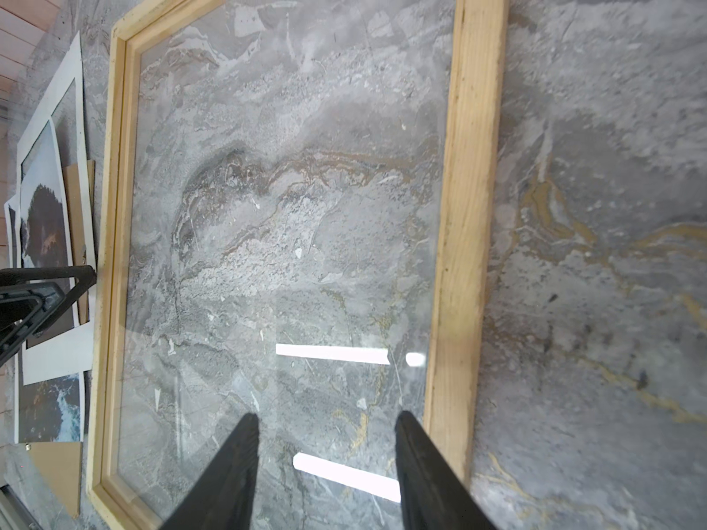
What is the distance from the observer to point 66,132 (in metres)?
0.364

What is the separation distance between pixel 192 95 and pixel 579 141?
0.848 feet

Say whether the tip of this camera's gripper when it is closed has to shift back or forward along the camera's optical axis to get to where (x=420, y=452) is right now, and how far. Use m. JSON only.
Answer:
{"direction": "back", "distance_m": 0.018}

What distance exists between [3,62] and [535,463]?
2.850 feet

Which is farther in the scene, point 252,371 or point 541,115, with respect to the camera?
point 252,371

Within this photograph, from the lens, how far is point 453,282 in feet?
0.417

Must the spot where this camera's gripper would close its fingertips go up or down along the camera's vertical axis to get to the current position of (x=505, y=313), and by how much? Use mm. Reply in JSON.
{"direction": "up", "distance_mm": 30}

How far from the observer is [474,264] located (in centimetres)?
12.4

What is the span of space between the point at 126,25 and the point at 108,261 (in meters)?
0.216

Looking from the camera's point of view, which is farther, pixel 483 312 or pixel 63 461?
pixel 63 461

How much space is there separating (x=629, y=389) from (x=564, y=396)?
19mm

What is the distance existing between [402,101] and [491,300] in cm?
9.8

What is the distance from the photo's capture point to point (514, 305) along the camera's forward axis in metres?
0.127

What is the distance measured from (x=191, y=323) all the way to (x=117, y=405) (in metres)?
0.153

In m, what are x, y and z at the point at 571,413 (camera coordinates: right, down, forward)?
(0.080, 0.051, 0.119)

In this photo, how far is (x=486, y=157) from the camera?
123mm

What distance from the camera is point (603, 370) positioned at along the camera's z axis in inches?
4.52

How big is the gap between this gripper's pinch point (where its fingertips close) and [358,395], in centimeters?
6.7

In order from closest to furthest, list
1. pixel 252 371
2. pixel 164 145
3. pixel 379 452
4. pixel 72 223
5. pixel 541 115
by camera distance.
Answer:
pixel 541 115 → pixel 379 452 → pixel 252 371 → pixel 164 145 → pixel 72 223

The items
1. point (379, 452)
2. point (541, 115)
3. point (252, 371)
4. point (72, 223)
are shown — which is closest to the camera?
point (541, 115)

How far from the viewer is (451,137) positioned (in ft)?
0.423

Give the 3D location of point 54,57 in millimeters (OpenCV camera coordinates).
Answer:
(-446, -291, 395)

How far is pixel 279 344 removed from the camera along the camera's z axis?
185mm

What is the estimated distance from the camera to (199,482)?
0.215 feet

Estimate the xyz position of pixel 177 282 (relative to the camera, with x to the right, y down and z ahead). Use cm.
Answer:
(-14.9, 1.3, 23.7)

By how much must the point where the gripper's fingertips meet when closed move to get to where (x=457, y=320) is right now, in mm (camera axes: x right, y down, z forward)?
(52, -27, 32)

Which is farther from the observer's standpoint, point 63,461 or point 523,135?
point 63,461
